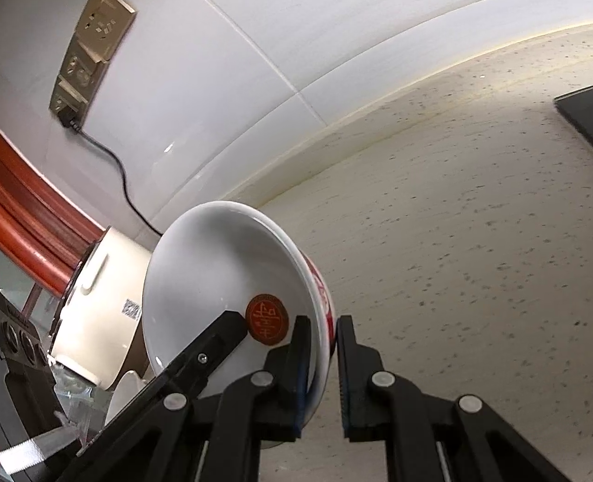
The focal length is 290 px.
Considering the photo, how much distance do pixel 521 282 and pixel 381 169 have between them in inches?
6.79

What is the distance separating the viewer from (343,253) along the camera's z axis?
0.227 metres

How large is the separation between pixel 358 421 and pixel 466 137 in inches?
9.29

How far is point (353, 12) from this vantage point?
0.199 m

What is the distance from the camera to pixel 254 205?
0.398m

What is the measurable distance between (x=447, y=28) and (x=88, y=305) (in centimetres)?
53.6

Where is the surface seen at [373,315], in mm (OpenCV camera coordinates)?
(49, 47, 173)

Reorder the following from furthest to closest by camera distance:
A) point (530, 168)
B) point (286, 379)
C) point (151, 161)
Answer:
point (151, 161) > point (530, 168) > point (286, 379)

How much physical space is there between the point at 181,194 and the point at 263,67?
0.809 feet

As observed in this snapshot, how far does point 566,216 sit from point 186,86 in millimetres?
377

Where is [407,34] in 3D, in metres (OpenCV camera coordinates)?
(0.097, -0.197, 0.203)

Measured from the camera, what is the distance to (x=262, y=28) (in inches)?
8.92

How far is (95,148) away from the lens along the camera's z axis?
37.7cm

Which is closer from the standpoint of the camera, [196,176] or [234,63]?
[234,63]

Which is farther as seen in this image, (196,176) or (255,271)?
(196,176)

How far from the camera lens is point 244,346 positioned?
5.59 inches

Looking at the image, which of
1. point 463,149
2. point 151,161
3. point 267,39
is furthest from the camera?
point 151,161

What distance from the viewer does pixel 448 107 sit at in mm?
238

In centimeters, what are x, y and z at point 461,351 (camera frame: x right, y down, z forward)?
(8.3, 5.6, 12.0)

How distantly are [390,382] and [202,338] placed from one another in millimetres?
85

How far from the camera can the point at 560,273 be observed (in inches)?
3.96

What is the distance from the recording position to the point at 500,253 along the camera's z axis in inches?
5.26

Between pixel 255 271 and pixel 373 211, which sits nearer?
pixel 255 271
